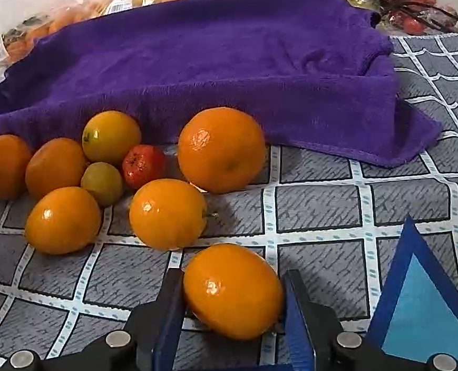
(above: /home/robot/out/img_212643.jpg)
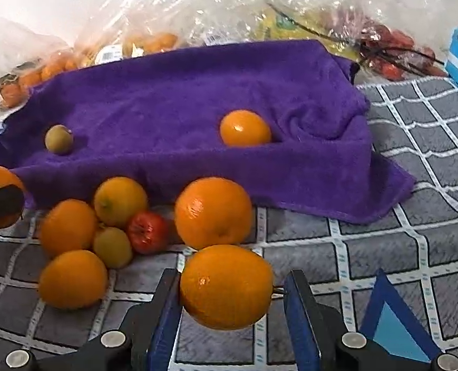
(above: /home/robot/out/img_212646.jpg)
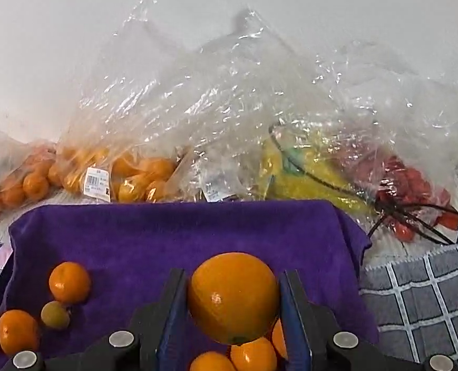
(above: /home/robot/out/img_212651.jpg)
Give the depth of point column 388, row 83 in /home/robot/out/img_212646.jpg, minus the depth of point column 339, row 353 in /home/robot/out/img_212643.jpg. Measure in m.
0.242m
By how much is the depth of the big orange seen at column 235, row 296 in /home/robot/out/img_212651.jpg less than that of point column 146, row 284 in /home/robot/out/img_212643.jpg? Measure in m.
0.030m
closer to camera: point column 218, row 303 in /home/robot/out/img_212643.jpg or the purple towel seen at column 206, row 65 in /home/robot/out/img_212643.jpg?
point column 218, row 303 in /home/robot/out/img_212643.jpg
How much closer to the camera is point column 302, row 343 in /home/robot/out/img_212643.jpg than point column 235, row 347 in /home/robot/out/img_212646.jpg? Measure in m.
0.058m
